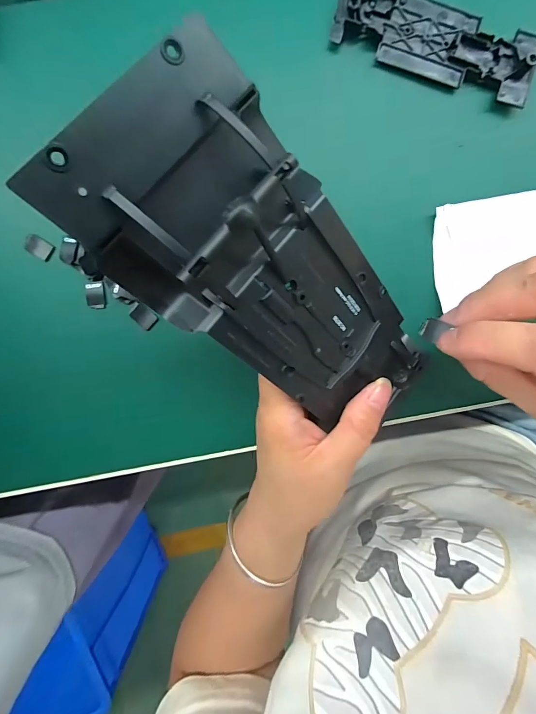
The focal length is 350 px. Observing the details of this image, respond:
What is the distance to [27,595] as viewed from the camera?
374 mm

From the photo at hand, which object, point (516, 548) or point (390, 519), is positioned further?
point (390, 519)

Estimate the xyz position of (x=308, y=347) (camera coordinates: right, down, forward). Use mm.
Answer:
(19, -6, 151)

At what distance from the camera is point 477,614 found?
0.636 ft

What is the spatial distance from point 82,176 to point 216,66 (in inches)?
2.02

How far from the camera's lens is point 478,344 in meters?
0.127

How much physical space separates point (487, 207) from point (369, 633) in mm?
250

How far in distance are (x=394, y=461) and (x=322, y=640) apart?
0.156 m

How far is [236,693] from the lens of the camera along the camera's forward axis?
10.00 inches

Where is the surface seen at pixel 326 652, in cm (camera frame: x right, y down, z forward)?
(3.4, 15.6, 21.0)

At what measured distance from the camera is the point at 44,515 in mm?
453

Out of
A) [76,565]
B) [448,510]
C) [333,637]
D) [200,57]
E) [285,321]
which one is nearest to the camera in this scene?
[200,57]

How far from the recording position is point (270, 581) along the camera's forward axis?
9.23 inches

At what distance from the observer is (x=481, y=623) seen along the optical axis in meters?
0.191

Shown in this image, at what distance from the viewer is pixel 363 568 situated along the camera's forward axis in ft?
0.757

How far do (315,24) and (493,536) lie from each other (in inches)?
12.85

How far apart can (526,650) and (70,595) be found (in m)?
0.428

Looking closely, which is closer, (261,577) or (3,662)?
(261,577)

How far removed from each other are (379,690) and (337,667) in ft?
0.073

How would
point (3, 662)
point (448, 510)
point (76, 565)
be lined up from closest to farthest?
point (448, 510) < point (3, 662) < point (76, 565)

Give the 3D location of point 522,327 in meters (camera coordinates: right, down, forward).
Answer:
(0.091, -0.012, 0.116)

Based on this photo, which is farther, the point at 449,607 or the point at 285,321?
the point at 449,607

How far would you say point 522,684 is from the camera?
0.172 metres
